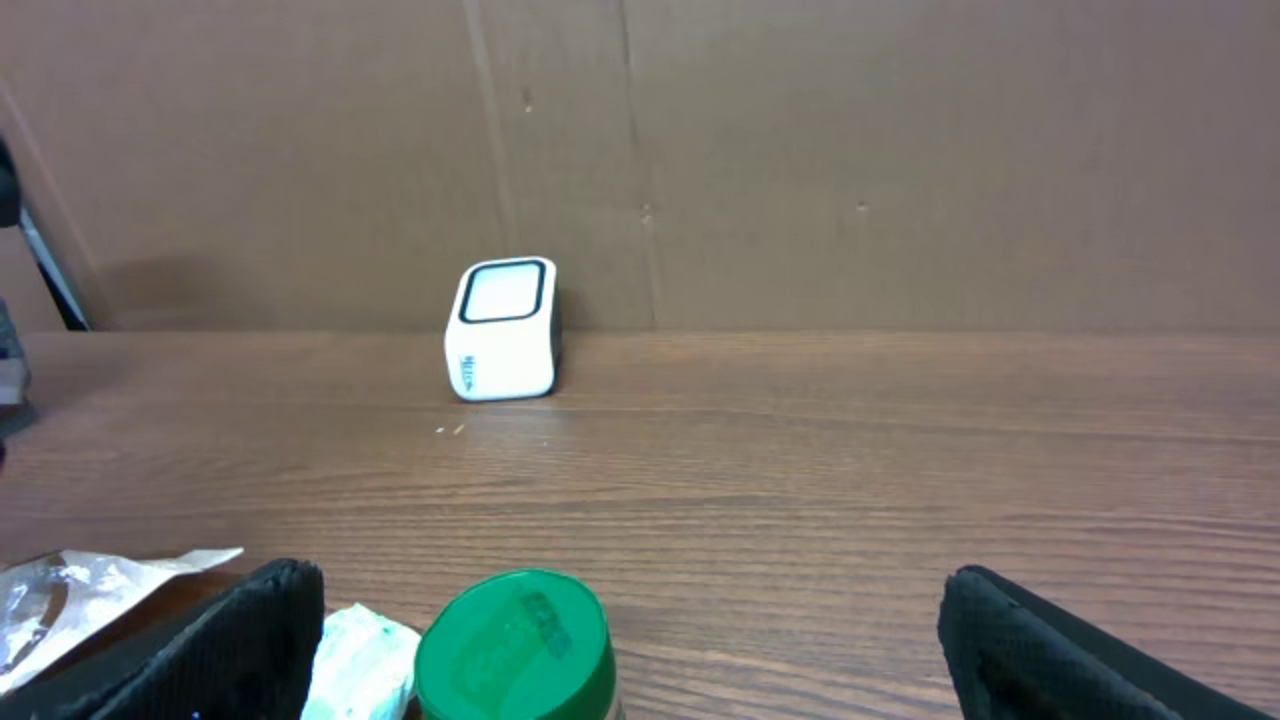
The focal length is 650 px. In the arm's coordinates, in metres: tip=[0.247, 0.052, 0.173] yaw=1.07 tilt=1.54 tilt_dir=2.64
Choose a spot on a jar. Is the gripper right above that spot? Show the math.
Jar: pixel (513, 663)
Going straight down, the gripper lands: below the image
Error right in the image ≈ -0.052 m
Error up in the image ≈ 0.076 m
Image right, in the arm's axes = (cos(yaw), sin(yaw)) = (cos(1.07), sin(1.07)) = (0.480, 0.877)
Image up, in the arm's axes = (-sin(yaw), cos(yaw)) = (-0.877, 0.480)
Move = error right × image right + error up × image up = -0.052 × (0.480, 0.877) + 0.076 × (-0.877, 0.480) = (-0.092, -0.009) m
Target = tip + move = (0.247, 0.052) + (-0.092, -0.009) = (0.155, 0.043) m
Distance to move = √((-0.092)² + (-0.009)²) = 0.092 m
Lined up (within 0.02 m)? 0.092 ≥ 0.02, so no
